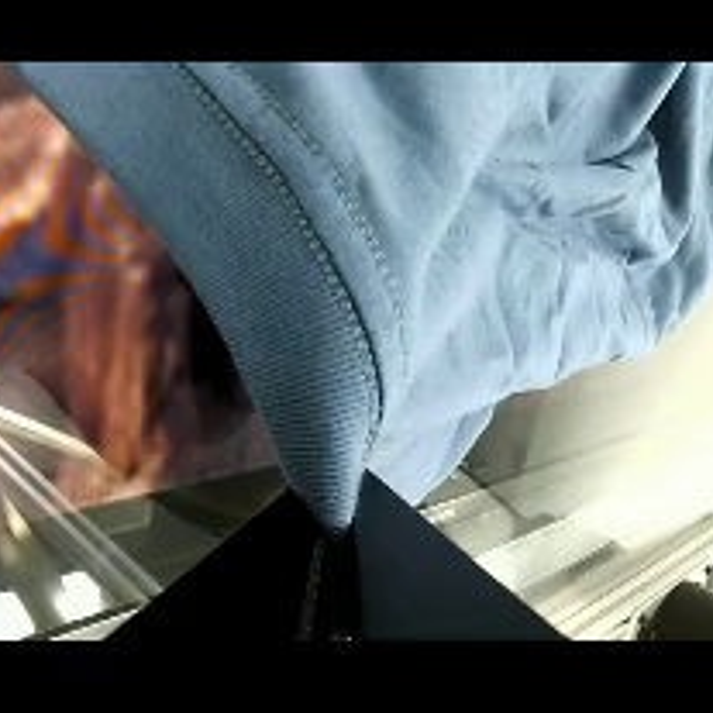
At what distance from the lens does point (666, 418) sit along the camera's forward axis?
0.57m

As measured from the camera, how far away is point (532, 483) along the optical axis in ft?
1.49

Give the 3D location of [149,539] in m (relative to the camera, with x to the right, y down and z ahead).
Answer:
(-0.065, 0.058, 0.259)

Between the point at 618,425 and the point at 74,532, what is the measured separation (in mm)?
368

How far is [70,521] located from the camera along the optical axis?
0.24 m

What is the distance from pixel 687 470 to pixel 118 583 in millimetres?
489

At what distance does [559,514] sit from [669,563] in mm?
221

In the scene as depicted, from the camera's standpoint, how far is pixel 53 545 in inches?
9.19

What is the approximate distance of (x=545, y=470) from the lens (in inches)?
18.12

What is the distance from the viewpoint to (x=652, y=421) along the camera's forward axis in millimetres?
551

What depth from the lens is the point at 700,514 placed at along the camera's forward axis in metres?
0.70

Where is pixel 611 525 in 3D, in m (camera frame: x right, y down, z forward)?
(0.166, 0.111, 0.544)

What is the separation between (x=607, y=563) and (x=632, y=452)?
8.5 cm

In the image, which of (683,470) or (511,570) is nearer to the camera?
(511,570)

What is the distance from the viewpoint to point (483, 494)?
0.42 m

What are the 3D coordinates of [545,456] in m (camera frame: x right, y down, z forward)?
(0.104, 0.055, 0.456)

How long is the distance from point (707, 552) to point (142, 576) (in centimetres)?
56.0

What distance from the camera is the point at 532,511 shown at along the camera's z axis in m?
0.46
